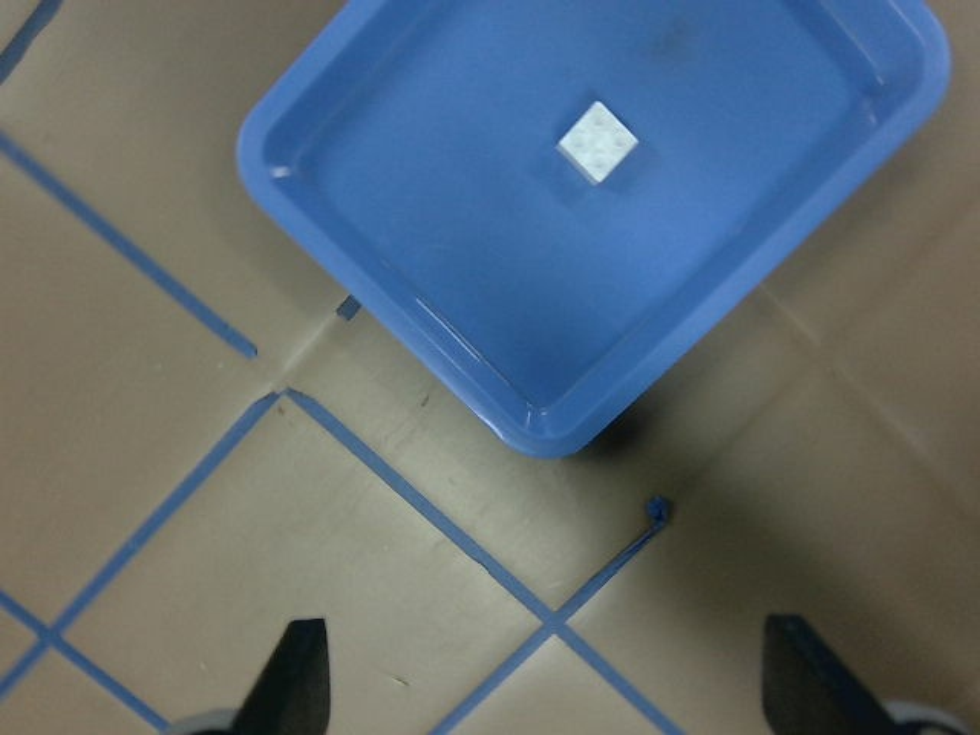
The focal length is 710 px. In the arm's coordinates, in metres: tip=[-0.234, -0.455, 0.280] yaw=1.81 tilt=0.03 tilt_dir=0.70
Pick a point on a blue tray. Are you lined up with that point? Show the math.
Blue tray: pixel (548, 290)
Where the gripper would land: (512, 405)
Gap right in the picture: about 0.025 m
Gap up in the picture: about 0.067 m
Picture right, in the arm's axes = (cos(yaw), sin(yaw)) = (cos(1.81), sin(1.81)) = (-0.237, 0.972)
Picture up, in the arm's axes = (-sin(yaw), cos(yaw)) = (-0.972, -0.237)
Move = gap right * picture right + gap up * picture up = 0.025 * (-0.237, 0.972) + 0.067 * (-0.972, -0.237) = (-0.071, 0.008) m
Goal = tip + move = (-0.234, -0.455) + (-0.071, 0.008) = (-0.305, -0.447) m
Length of the move = sqrt((-0.071)^2 + 0.008^2) = 0.071 m
Lined up (within 0.02 m)? 0.071 >= 0.02, so no
